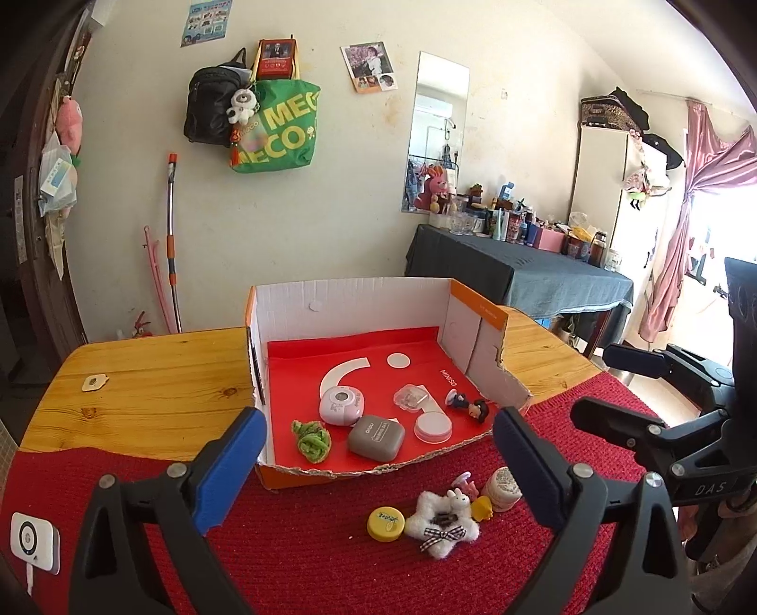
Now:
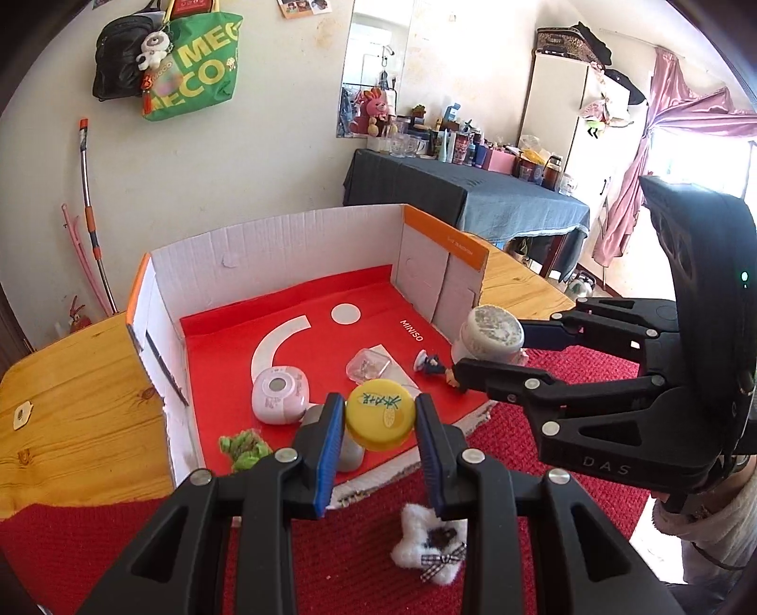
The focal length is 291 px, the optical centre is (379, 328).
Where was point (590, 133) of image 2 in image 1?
[633, 205]
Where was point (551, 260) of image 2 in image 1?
[596, 337]
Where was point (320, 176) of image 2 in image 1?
[385, 247]
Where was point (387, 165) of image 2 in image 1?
[445, 242]
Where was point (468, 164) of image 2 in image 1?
[520, 242]
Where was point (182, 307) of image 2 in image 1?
[272, 334]
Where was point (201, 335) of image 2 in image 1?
[281, 358]
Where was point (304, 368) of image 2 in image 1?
[362, 391]
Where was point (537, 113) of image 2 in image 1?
[584, 188]
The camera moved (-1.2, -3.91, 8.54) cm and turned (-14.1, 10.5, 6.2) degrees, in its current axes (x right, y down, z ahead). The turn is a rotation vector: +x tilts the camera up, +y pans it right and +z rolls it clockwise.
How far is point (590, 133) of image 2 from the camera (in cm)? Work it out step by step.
Same point in image 1: (633, 205)
Lens distortion: too large to triangulate
Estimated depth: about 109.4 cm
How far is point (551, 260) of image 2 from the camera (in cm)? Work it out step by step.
Same point in image 1: (596, 337)
Lens distortion: too large to triangulate
Estimated depth: about 152.4 cm
